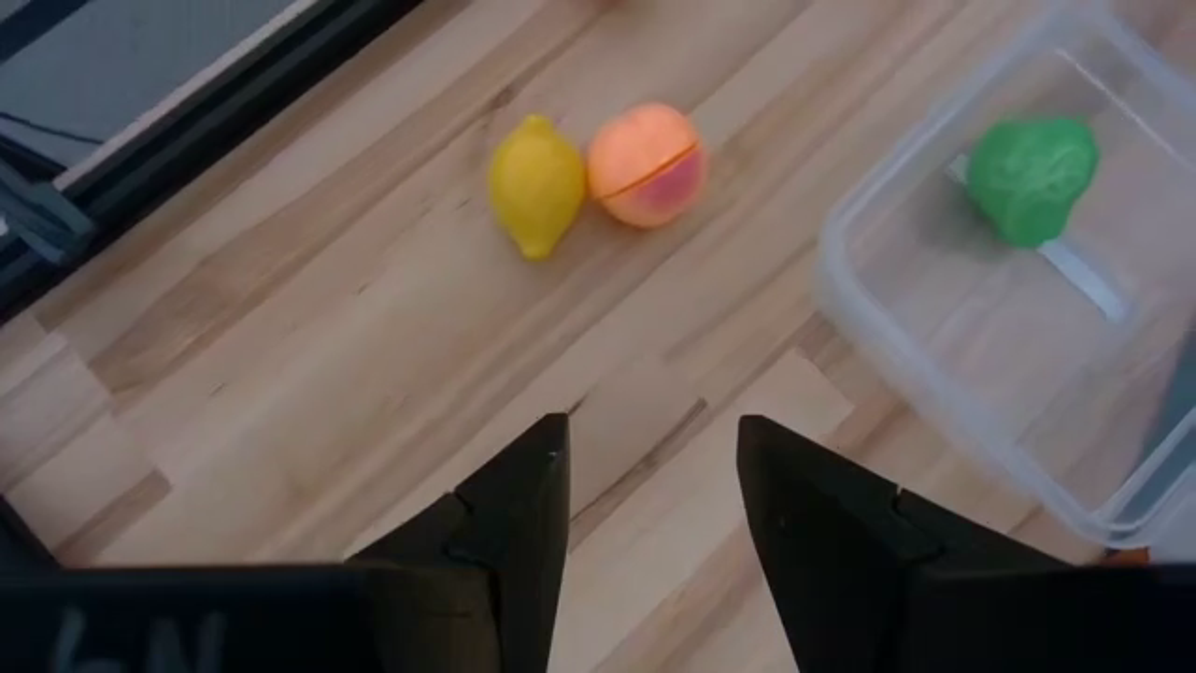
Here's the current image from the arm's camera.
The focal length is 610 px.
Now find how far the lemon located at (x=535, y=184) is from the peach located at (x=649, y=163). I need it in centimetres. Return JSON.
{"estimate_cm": 4.9}

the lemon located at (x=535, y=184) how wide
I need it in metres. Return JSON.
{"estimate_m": 0.046}

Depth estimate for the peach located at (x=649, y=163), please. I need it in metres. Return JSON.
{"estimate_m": 0.252}

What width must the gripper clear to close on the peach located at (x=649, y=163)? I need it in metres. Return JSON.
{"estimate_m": 0.052}

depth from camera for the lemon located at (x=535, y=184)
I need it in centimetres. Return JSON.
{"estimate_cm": 25.5}

